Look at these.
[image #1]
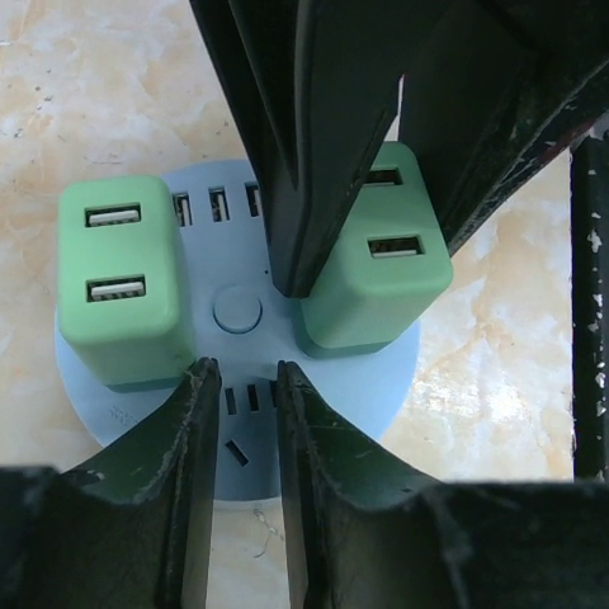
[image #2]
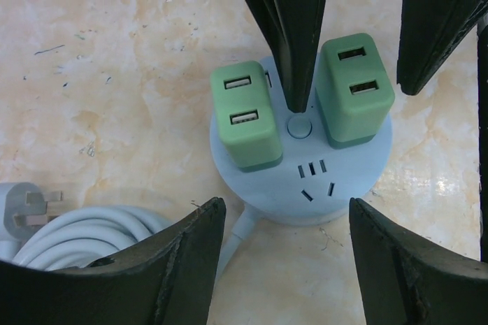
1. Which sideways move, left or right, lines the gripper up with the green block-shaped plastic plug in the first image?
Left.
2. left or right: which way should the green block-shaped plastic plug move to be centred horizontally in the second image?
Left.
